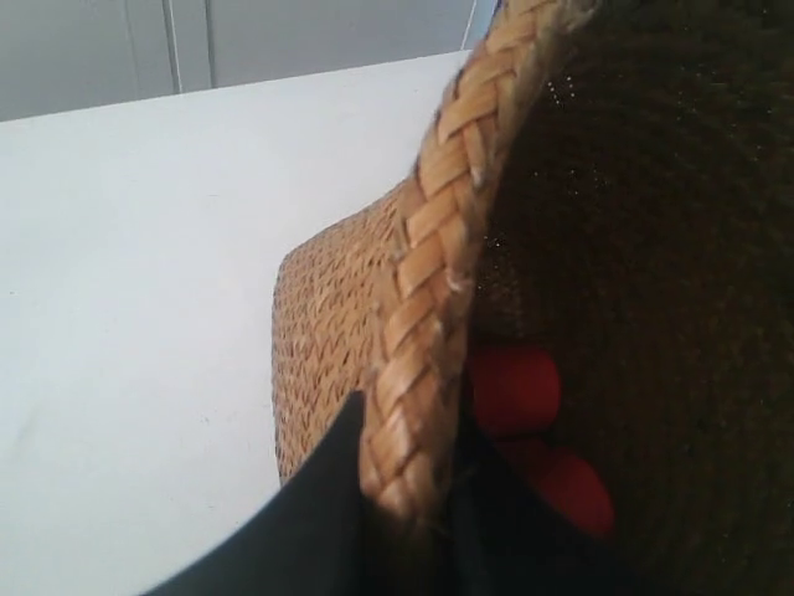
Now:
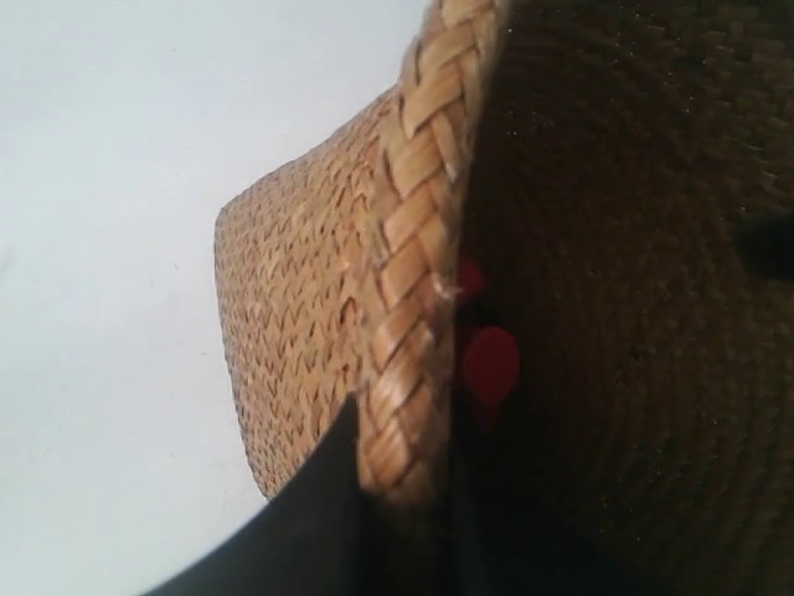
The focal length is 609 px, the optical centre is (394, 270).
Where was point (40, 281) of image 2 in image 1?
[71, 437]
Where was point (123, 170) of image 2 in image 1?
[162, 314]
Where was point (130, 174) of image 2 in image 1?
[170, 317]
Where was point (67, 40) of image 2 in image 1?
[115, 187]
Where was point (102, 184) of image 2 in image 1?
[141, 329]
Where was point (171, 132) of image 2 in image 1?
[212, 272]
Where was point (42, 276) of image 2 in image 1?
[74, 431]
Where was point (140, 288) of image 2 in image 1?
[174, 442]
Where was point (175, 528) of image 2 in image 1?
out of view
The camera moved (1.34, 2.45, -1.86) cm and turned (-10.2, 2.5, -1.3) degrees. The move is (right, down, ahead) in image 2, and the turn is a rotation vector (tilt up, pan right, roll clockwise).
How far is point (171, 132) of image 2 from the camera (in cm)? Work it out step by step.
In image 1: (212, 272)
Lens distortion: small
Corrected for the turn = (212, 272) rotated by (10.2, -2.5, 1.3) degrees = (181, 157)
Parallax in y = 157 - 132 = 25 px
Pixels from centre = 157 - 270 = -113 px
Depth = (focal length * move down - pixels from centre * move ahead) / parallax = (609 * 2.45 - (-113) * (-1.86)) / 25 = (1492.05 - 210.18) / 25 = 1281.87 / 25 = 51.3 cm
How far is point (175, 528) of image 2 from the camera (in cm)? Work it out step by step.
In image 1: out of view, so can't triangulate
Estimated depth ~ 36.1 cm
